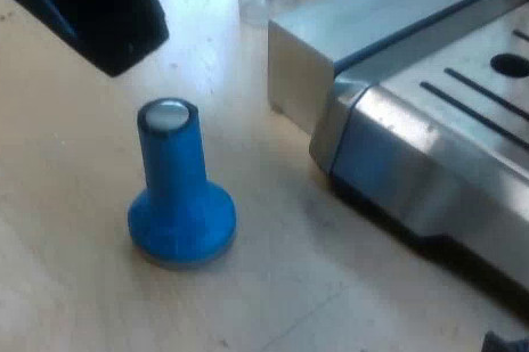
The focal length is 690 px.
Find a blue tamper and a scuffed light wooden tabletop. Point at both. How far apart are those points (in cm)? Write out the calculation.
Blue tamper: pixel (180, 194), depth ≈ 29.8 cm
Scuffed light wooden tabletop: pixel (13, 272), depth ≈ 32.3 cm
Offset across the image ≈ 8.6 cm
Depth offset = 32.3 − 29.8 = 2.5 cm
Straight-line distance = √(offset across the image² + depth offset²) = √(8.6² + 2.5²) = 9.0 cm
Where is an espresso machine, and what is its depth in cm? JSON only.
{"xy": [456, 147], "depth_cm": 28.0}
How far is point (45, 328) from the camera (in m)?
0.301
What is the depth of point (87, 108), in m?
0.404
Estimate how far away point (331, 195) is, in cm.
34.5
